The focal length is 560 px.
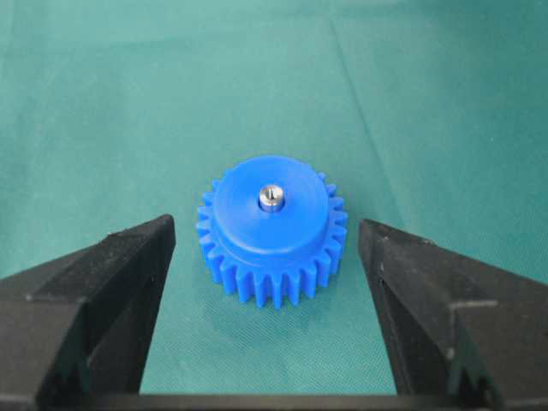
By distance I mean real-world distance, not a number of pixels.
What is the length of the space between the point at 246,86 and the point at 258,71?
0.016m

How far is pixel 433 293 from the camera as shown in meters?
0.096

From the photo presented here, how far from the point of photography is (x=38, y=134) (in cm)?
36.5

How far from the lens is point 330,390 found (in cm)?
27.5

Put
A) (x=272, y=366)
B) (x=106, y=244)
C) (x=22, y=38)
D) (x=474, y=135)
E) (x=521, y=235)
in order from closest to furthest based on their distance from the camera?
(x=106, y=244), (x=272, y=366), (x=521, y=235), (x=474, y=135), (x=22, y=38)

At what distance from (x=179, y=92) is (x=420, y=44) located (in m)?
0.177

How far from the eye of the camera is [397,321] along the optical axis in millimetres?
129

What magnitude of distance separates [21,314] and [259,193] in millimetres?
197

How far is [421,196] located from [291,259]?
106 millimetres

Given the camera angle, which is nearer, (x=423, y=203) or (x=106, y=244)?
(x=106, y=244)

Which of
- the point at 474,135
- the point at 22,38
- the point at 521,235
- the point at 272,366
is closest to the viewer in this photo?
the point at 272,366

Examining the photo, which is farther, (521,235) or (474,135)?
(474,135)

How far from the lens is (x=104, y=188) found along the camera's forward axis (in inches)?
13.41

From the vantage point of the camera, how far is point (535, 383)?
2.81 inches

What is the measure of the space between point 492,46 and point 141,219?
0.276m

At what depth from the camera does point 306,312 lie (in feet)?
0.969

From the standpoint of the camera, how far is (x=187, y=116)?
370mm

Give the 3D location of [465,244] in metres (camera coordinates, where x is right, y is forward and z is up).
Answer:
(0.110, 0.315, -0.017)

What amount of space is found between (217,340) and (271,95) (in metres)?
0.175

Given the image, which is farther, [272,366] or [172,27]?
[172,27]

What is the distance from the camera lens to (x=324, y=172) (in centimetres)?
34.4

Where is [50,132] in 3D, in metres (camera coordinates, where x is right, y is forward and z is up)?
(-0.144, 0.365, 0.054)

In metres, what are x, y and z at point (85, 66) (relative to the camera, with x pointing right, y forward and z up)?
(-0.132, 0.397, 0.105)
